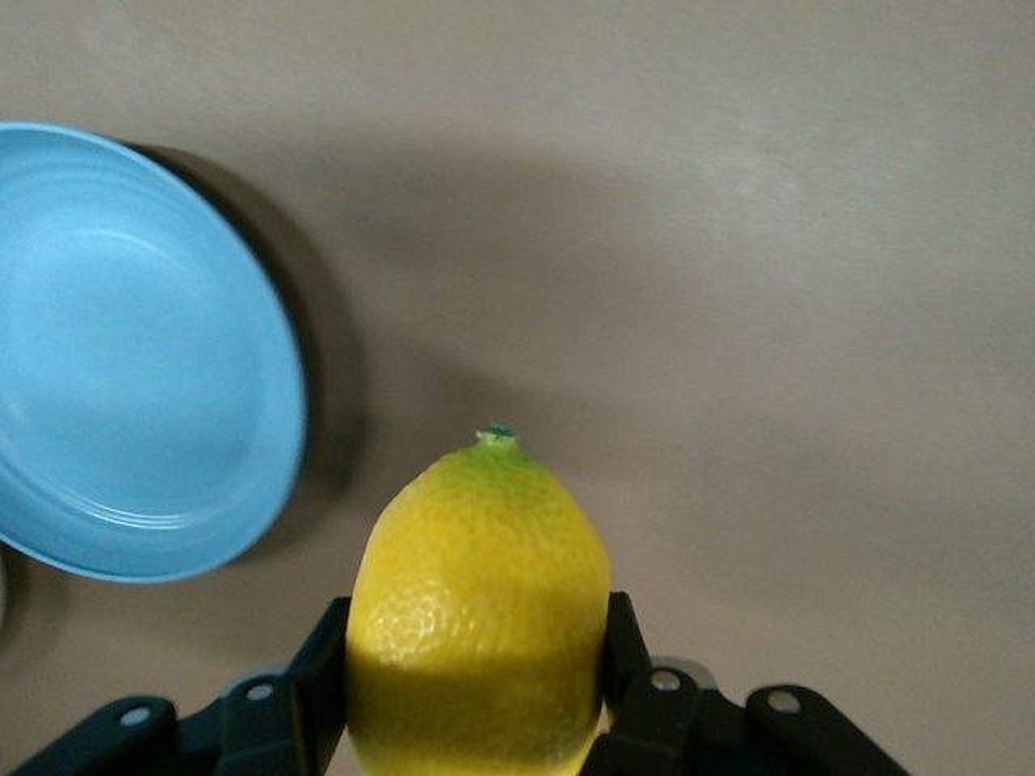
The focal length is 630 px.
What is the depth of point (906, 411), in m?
0.24
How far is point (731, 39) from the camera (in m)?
0.21
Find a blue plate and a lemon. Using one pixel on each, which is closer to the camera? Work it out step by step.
Blue plate: at (152, 380), depth ≈ 27.5 cm
Lemon: at (479, 610), depth ≈ 11.5 cm
Compare the depths: 11.5 < 27.5
Closer: lemon
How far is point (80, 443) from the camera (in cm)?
28.8
